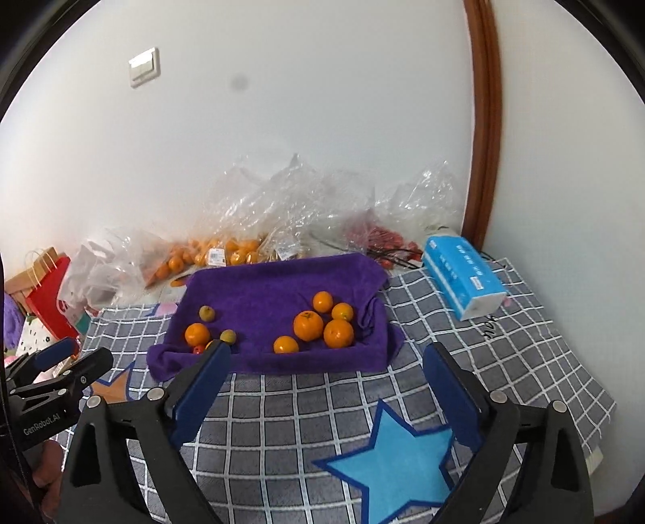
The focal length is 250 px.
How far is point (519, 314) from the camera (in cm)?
34.1
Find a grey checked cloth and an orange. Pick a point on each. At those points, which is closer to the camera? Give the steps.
Grey checked cloth: at (263, 432), depth ≈ 24.4 cm
Orange: at (339, 331), depth ≈ 31.8 cm
Depths: 24.4 < 31.8
Answer: grey checked cloth
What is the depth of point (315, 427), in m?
0.248
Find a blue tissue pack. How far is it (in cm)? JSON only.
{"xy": [473, 292], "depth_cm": 31.6}
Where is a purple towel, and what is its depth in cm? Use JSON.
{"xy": [256, 301], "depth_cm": 42.0}
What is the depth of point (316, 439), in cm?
23.6
